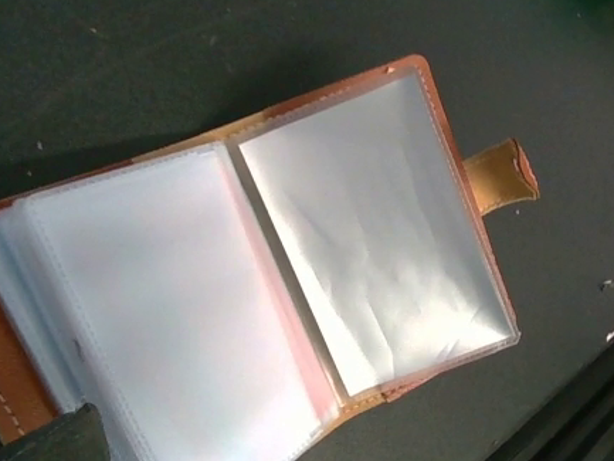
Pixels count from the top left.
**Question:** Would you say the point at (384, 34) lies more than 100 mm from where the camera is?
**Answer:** Yes

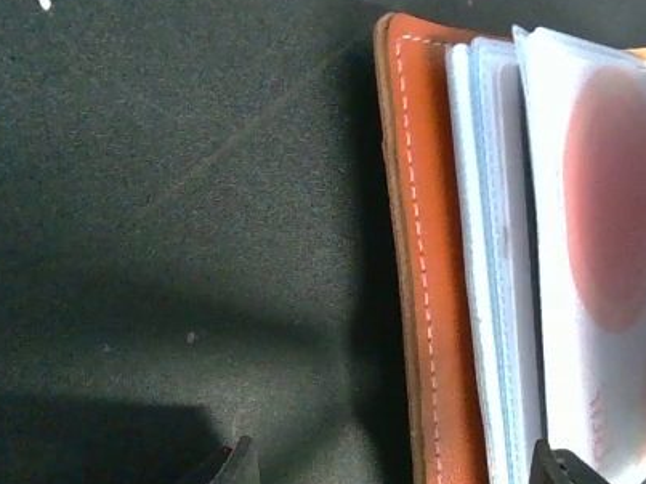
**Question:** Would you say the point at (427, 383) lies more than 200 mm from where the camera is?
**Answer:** No

